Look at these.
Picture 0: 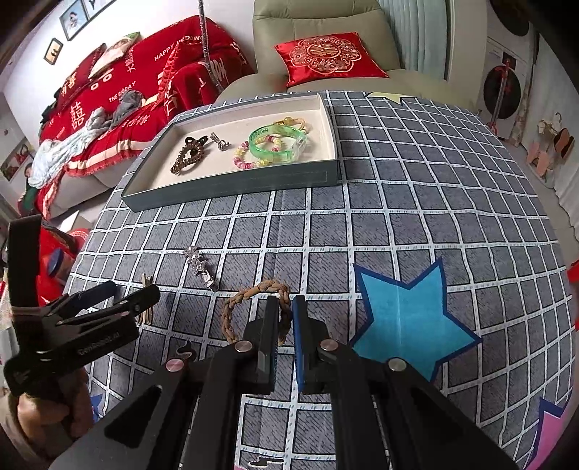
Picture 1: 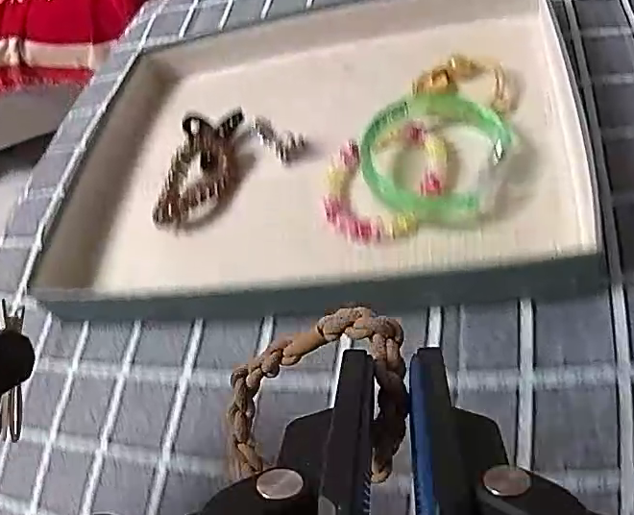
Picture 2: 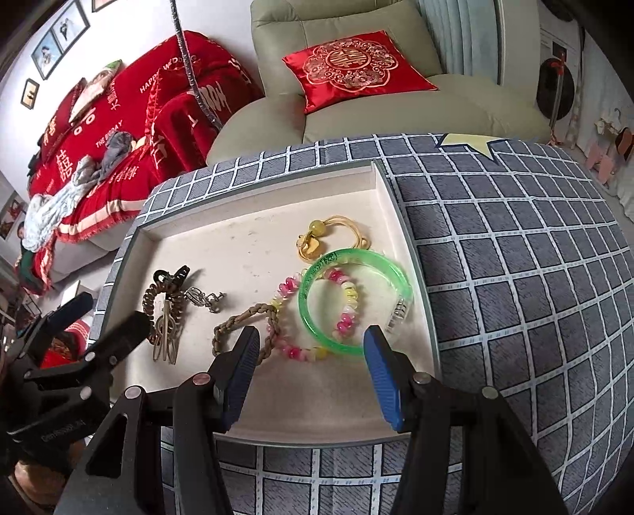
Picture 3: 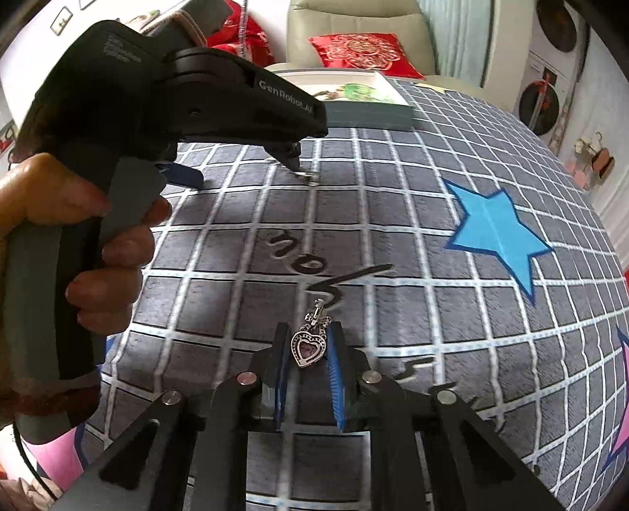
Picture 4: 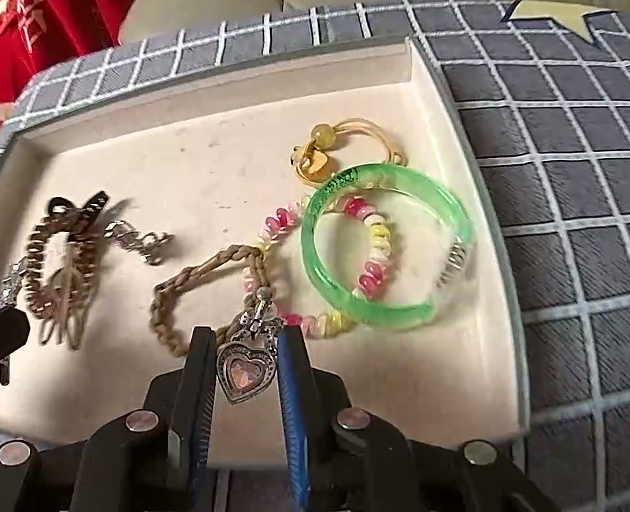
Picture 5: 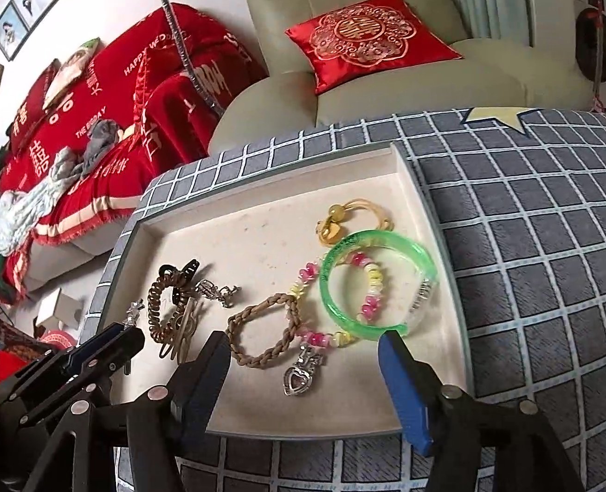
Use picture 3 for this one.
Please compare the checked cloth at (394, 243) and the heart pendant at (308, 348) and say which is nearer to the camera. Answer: It's the heart pendant.
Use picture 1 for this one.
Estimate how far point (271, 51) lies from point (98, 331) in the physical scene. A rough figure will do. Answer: Around 219 mm, point to point.
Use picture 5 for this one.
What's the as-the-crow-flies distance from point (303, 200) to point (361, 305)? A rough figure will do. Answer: 119 mm
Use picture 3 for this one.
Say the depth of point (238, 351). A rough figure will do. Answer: 123 mm, roughly.
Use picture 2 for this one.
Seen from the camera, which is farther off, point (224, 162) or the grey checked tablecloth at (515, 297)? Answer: Point (224, 162) is more distant.
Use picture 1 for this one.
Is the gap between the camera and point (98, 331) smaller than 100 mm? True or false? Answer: False
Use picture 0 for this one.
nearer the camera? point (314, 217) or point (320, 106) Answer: Point (314, 217) is the nearer one.
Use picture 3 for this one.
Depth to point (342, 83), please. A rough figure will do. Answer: It's about 379 mm away.
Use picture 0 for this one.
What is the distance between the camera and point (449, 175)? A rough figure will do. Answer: 214 mm, roughly.
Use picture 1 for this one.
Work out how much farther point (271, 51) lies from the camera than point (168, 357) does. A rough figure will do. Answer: The gap is 105 mm.
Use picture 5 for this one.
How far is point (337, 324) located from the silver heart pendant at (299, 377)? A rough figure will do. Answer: Just about 40 mm.
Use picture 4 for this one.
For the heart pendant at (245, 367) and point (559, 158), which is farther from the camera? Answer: Point (559, 158) sits farther back.
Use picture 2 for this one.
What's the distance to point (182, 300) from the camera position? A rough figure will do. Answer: Approximately 205 mm.
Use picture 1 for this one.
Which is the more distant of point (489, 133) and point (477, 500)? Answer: Probably point (489, 133).
